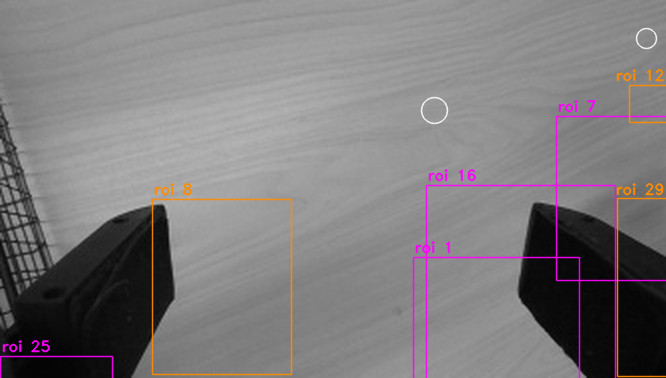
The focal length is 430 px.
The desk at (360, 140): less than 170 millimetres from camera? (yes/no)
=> no
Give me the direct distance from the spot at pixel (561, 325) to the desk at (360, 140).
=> 213 millimetres
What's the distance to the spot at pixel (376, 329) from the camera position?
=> 275 millimetres
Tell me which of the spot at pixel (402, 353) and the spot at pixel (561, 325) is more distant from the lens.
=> the spot at pixel (402, 353)
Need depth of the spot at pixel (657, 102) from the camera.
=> 412 millimetres
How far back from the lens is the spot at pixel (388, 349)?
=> 277 millimetres
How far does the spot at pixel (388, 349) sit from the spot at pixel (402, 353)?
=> 11 millimetres
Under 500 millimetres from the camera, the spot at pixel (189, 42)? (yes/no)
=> yes
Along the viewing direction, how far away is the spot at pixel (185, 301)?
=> 233 millimetres
